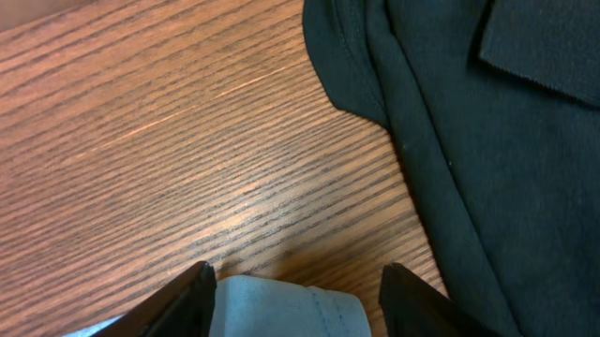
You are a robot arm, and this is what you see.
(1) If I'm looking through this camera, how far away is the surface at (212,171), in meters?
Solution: 0.135 meters.
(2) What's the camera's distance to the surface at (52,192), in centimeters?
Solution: 13.2 centimeters.
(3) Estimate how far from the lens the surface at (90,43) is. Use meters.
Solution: 0.155 meters.
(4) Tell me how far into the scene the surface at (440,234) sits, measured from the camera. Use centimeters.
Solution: 11.7 centimeters.
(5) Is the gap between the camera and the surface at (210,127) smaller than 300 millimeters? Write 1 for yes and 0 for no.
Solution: 1
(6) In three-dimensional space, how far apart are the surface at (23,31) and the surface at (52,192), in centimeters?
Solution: 9.2 centimeters.
